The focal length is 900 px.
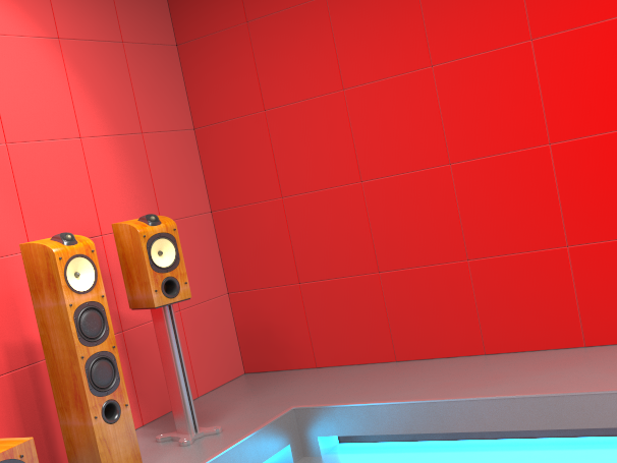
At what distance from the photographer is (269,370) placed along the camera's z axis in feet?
17.5

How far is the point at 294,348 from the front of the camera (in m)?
5.24

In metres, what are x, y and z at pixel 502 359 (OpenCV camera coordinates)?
(0.96, 0.64, 4.54)

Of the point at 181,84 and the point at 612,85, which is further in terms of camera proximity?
the point at 181,84

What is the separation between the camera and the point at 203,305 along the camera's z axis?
5166 millimetres

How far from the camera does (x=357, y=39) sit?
15.8ft

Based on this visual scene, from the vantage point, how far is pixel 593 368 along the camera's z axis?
4.04m

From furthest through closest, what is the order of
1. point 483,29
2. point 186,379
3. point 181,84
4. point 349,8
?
point 181,84 → point 349,8 → point 483,29 → point 186,379

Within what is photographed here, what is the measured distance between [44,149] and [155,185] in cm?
82

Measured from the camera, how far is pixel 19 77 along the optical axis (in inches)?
165

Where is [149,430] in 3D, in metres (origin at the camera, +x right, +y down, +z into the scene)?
(-0.79, 1.00, 4.43)

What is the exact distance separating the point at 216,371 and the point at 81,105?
1.70 metres

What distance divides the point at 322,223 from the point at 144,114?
3.78 feet

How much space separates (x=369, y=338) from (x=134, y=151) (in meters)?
1.64

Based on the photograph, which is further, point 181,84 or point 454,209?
point 181,84

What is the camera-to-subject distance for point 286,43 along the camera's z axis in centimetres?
500

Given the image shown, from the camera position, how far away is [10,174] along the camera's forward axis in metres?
4.04

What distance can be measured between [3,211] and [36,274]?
0.52 metres

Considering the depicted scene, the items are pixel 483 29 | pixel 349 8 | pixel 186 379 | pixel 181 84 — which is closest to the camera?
pixel 186 379

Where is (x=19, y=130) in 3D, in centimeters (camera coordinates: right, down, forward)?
(-134, -47, 413)

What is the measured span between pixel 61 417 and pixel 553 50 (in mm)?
2791

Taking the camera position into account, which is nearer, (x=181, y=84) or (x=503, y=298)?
(x=503, y=298)

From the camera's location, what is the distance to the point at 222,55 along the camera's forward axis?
205 inches
